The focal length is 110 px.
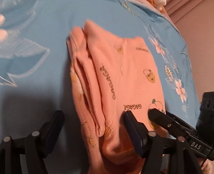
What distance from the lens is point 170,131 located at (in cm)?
13.1

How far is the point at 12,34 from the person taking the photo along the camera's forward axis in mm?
100

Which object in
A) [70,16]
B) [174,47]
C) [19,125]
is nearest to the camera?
[19,125]

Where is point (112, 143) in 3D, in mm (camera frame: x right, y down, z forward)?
(6, 56, 97)

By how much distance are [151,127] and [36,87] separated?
16.9 centimetres

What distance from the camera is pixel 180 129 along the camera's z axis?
0.12 m

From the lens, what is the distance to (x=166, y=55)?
406 millimetres

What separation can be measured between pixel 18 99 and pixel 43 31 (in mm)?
112

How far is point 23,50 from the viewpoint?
0.349ft

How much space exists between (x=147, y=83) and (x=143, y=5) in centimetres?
52.2

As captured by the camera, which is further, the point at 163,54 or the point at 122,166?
the point at 163,54

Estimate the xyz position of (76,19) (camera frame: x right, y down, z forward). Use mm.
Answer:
(-59, -137, 179)

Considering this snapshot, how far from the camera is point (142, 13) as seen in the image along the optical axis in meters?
0.45

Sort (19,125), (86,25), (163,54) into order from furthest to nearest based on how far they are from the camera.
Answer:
(163,54)
(86,25)
(19,125)

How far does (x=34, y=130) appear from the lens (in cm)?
8.9

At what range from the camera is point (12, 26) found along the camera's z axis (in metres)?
0.10

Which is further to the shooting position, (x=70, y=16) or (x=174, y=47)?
(x=174, y=47)

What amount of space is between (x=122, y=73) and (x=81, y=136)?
9.5 cm

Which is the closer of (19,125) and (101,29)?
(19,125)

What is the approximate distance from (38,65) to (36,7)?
0.14 metres

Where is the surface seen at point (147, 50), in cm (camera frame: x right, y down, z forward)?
(8.7, -7.6, 20.9)

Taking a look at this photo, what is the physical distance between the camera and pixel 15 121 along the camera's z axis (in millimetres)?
79

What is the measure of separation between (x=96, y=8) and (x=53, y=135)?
11.69 inches
